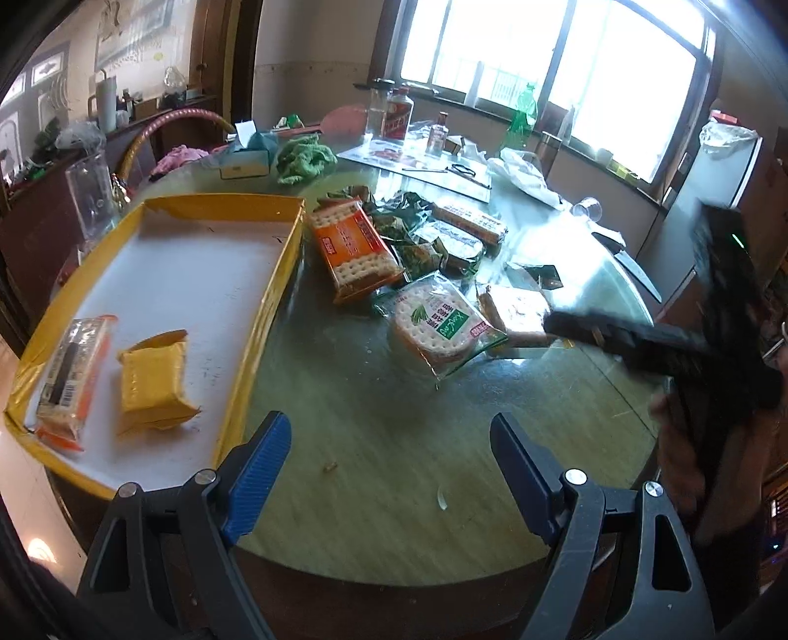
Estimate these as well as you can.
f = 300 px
Do you know how wide the plastic bag at (433, 321) is? 8.5 centimeters.
